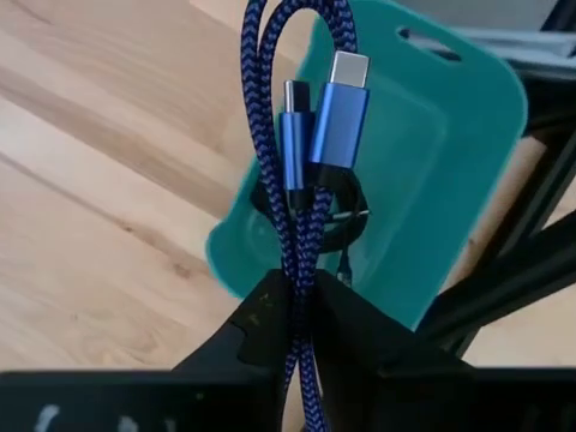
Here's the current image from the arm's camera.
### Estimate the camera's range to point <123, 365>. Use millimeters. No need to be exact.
345 mm.

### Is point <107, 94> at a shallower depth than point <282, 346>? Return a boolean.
False

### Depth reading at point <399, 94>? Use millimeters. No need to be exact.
330 mm.

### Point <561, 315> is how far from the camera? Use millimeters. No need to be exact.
350 mm.

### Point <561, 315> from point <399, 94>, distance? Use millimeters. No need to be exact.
240 mm.

